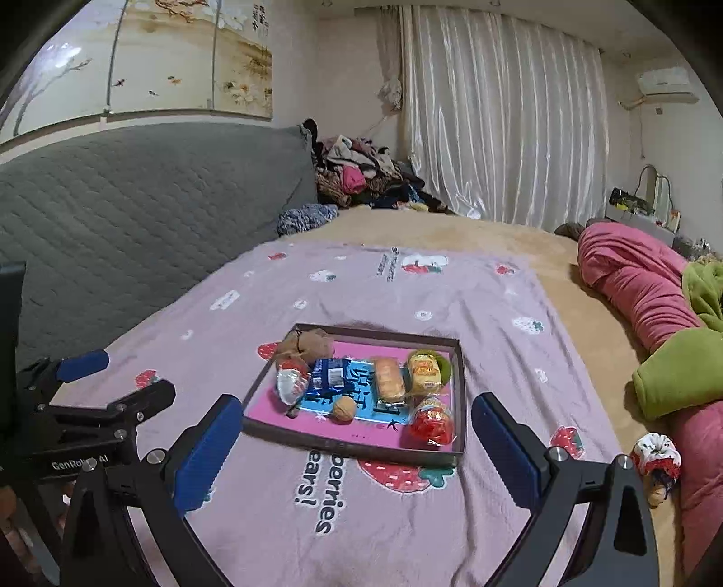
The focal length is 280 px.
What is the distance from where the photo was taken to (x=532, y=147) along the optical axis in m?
1.83

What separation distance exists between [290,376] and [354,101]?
275.1 cm

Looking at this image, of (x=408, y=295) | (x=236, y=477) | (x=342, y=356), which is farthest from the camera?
(x=408, y=295)

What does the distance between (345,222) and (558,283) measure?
3.348 ft

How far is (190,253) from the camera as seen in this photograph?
785 millimetres

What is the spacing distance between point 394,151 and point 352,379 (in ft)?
8.14

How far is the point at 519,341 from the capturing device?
1.556 ft

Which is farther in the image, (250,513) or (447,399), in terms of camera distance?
(447,399)

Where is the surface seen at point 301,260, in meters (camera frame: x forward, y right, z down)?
(0.848, -0.179, -0.175)

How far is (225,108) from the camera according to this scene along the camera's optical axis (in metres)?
1.01

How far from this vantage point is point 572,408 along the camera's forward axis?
0.32m

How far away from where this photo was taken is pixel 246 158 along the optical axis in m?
1.02

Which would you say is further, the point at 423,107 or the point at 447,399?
the point at 423,107

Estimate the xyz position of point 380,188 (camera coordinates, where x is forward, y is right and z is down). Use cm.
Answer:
(174.0, 15.0, -86.8)

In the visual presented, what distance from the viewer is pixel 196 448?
0.230ft

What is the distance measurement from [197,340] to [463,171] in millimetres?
2409

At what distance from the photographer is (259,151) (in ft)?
3.64

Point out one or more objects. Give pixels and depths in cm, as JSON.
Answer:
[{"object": "blue packet", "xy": [330, 375], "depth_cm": 40.5}, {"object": "purple blanket", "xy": [452, 289], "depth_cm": 64.9}, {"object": "tray", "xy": [344, 445], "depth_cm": 30.7}, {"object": "red candy bag", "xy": [432, 422], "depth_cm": 29.6}, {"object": "walnut", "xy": [345, 409], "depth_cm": 35.2}]
